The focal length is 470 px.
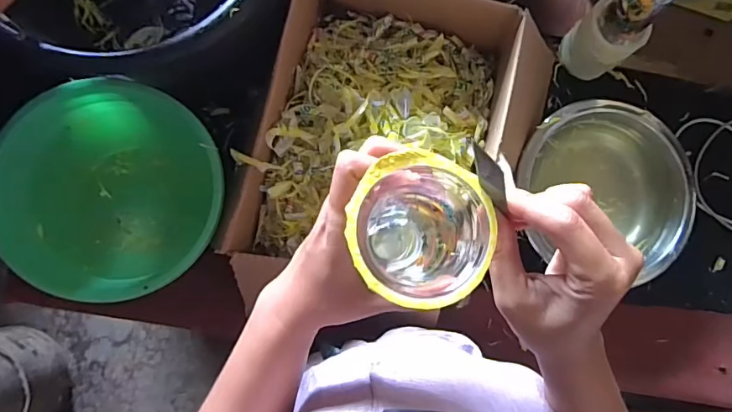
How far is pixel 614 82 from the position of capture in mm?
647

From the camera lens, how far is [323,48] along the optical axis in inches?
23.84

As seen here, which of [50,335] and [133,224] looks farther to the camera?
[50,335]

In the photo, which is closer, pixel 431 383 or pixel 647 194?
pixel 431 383

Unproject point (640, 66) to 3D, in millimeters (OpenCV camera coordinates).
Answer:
(392, -198, 641)

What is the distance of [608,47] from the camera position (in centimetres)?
56.3

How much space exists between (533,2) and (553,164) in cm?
24.4

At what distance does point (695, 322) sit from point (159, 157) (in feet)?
2.334

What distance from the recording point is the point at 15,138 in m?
0.558

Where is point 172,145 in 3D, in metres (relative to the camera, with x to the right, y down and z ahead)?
(-0.216, -0.068, 0.575)

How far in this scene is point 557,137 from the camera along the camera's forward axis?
0.587 metres

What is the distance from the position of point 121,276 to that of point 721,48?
858mm

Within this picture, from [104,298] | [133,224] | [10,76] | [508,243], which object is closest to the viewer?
[508,243]

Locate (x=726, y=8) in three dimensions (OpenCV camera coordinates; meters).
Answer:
(0.504, -0.275, 0.619)

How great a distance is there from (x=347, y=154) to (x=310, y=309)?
0.310 feet

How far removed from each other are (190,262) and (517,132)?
1.277 ft

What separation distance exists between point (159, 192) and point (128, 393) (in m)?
0.909

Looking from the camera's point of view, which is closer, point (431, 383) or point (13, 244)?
point (431, 383)

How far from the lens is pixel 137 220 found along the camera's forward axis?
23.56 inches

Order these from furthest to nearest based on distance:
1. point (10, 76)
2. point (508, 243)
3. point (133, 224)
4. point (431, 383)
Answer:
point (10, 76) > point (133, 224) > point (431, 383) > point (508, 243)

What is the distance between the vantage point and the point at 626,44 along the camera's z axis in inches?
21.81

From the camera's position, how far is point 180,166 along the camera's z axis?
57.9 cm

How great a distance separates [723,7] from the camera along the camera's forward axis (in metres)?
0.615
